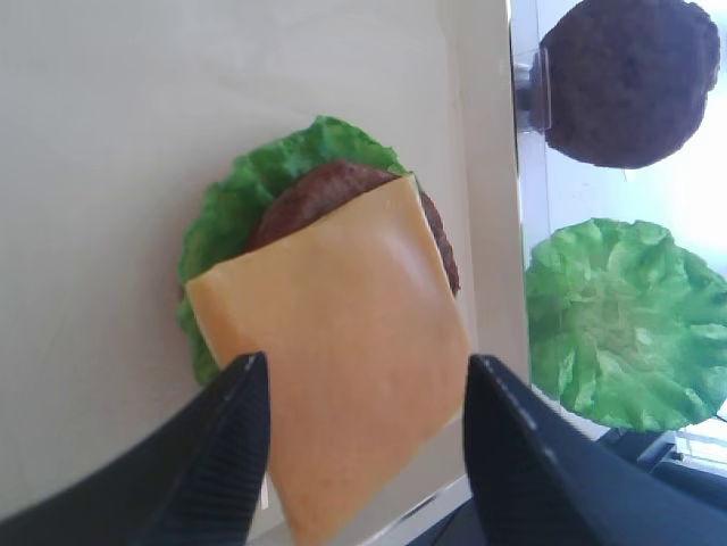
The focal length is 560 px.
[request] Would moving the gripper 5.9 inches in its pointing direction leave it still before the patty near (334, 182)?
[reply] no
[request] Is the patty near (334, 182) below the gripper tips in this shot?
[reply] no
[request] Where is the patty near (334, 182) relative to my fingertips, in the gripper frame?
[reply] 0.4 inches to the left, 1.1 inches up, 2.4 inches forward
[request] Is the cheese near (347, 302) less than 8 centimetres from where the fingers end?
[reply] yes
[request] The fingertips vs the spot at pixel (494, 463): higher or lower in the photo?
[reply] higher
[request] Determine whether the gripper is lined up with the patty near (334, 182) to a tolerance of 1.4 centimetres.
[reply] no
